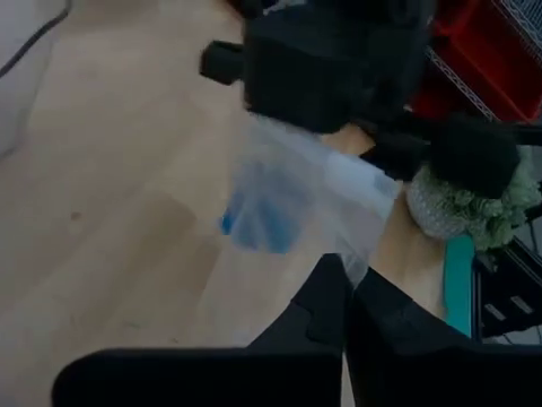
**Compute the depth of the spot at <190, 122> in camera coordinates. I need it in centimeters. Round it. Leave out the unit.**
34

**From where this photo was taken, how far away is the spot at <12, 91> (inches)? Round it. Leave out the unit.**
11

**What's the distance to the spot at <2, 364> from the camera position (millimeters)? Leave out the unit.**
196

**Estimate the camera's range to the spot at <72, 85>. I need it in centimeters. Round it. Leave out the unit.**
30

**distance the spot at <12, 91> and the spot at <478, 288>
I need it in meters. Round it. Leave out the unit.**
0.54

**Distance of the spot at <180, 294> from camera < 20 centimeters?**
no

